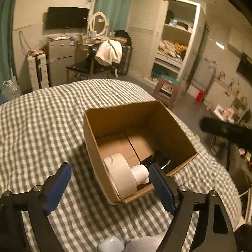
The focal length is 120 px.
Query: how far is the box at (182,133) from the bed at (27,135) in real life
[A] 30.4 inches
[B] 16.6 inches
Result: [B] 16.6 inches
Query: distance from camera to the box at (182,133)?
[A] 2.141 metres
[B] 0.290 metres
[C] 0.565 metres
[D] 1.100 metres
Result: [B] 0.290 metres
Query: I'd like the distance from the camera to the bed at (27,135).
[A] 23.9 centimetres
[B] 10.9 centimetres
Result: [A] 23.9 centimetres
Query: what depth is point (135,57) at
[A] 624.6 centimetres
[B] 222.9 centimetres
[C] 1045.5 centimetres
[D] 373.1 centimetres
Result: [B] 222.9 centimetres
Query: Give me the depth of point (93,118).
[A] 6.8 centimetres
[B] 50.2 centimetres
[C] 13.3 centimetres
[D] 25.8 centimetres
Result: [D] 25.8 centimetres
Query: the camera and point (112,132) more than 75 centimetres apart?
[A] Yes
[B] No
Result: [B] No
